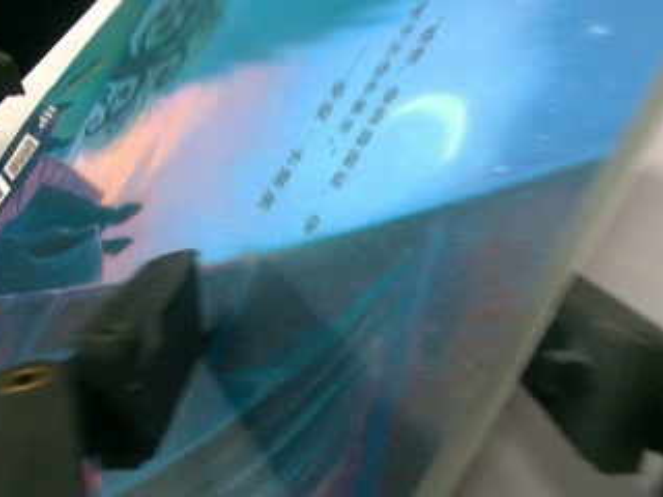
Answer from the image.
For the spot at pixel (456, 245) and the spot at pixel (36, 442), which is farther from the camera?
Options: the spot at pixel (36, 442) | the spot at pixel (456, 245)
the spot at pixel (456, 245)
Depth ordering question: the spot at pixel (156, 191) in front of the spot at pixel (460, 375) relative to the camera?
Options: No | Yes
No
What's the z-distance of the spot at pixel (320, 237) from the camera?
Options: 14.5 cm | 8.6 cm
8.6 cm
camera to the spot at pixel (52, 129) distance pls
Options: 31.8 cm | 18.8 cm
18.8 cm
Tell me if the spot at pixel (659, 433) is beyond 17 cm from the camera.
Options: Yes | No
No
